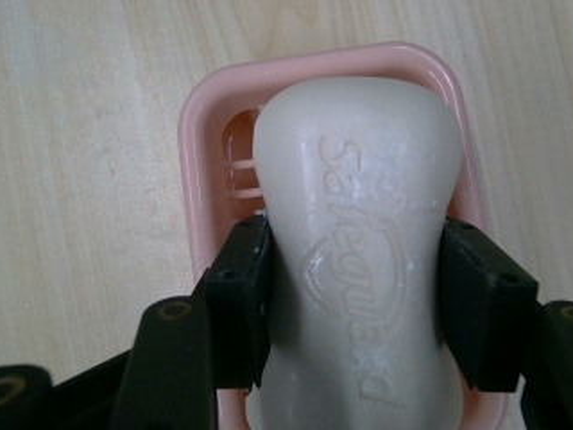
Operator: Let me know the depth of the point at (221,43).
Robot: 150 millimeters
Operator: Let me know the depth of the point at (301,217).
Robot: 73 millimeters
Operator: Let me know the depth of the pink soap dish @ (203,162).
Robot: 116 millimeters
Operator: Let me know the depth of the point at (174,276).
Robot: 149 millimeters
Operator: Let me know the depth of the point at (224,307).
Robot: 67 millimeters
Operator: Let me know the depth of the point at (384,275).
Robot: 68 millimeters
